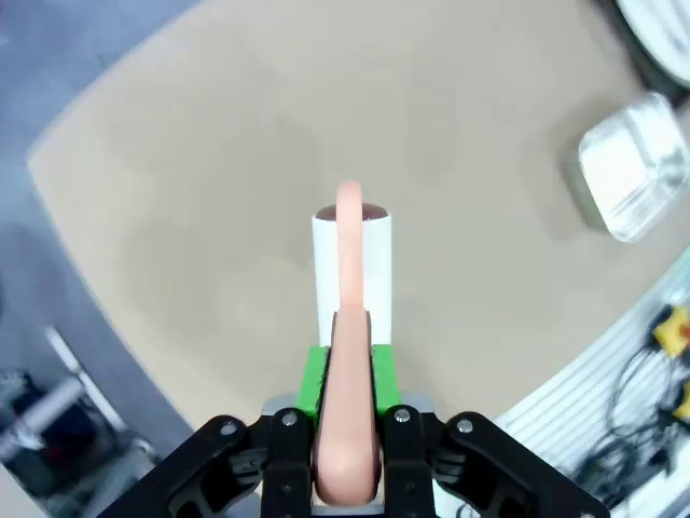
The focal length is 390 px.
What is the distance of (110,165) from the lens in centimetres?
36.9

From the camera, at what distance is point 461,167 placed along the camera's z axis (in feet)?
1.28

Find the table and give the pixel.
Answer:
(193,161)

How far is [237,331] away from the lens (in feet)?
1.32

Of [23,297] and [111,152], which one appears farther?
[23,297]

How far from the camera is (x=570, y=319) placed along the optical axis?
1.383ft

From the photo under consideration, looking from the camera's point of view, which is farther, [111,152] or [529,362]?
[529,362]

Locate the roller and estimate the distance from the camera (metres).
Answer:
(354, 260), 0.175 metres

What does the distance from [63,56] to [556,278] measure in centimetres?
164.8

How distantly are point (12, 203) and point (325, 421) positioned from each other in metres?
1.61

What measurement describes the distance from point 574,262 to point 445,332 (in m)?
0.18

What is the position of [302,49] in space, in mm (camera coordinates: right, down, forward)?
(-43, -225, 365)

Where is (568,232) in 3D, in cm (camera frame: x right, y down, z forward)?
(26.5, -3.8, 40.7)

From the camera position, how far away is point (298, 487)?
80mm

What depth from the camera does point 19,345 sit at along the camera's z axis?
115.8 centimetres

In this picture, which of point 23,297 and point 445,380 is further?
point 23,297

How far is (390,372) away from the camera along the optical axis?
0.421 feet

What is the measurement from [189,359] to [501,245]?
14.50 inches

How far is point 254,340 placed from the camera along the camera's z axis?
406 millimetres
